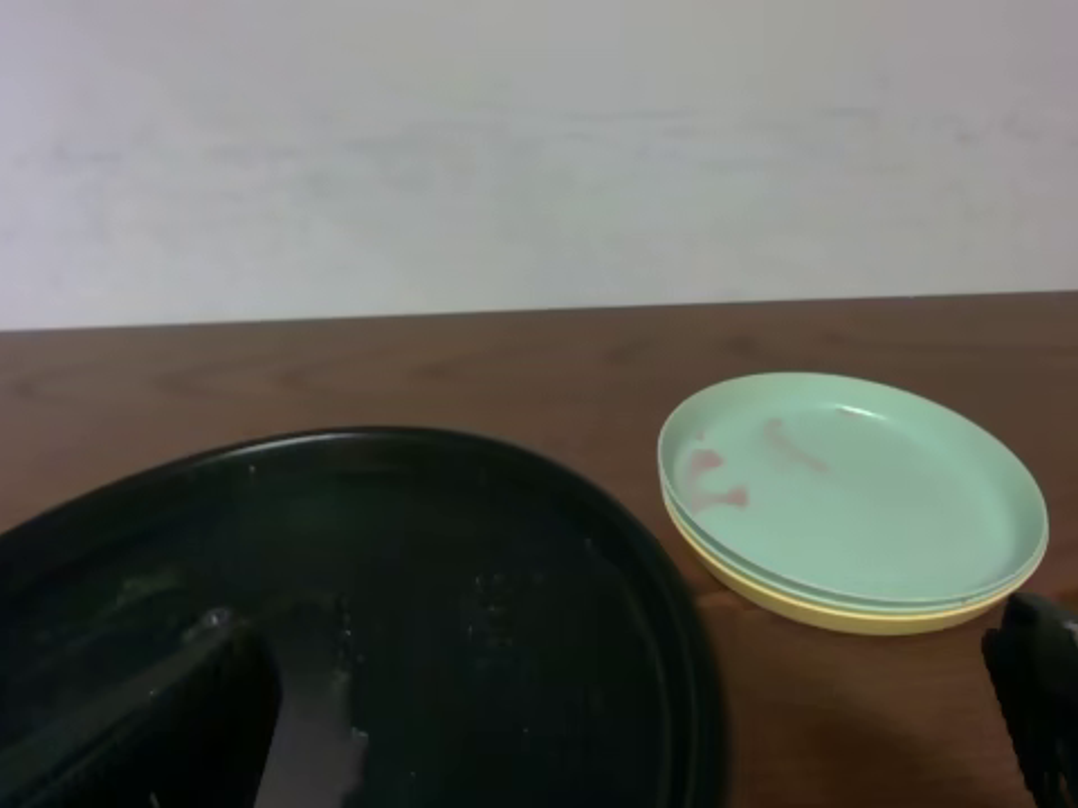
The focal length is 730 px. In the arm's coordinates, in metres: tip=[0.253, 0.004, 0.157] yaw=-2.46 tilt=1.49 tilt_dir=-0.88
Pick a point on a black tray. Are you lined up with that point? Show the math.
Black tray: at (351, 629)
Where the gripper would land, going straight down: below the picture
Error right in the picture ≈ -0.121 m
Error up in the picture ≈ 0.161 m
Picture right, in the arm's axes = (cos(yaw), sin(yaw)) = (cos(-2.46), sin(-2.46)) = (-0.777, -0.630)
Picture up, in the arm's axes = (-sin(yaw), cos(yaw)) = (0.630, -0.777)
Move = error right × picture right + error up × picture up = -0.121 × (-0.777, -0.630) + 0.161 × (0.630, -0.777) = (0.195, -0.049) m
Goal = tip + move = (0.253, 0.004) + (0.195, -0.049) = (0.448, -0.045) m
Length of the move = √(0.195² + (-0.049)²) = 0.201 m
Lined up (within 0.02 m)? 0.201 ≥ 0.02, so no
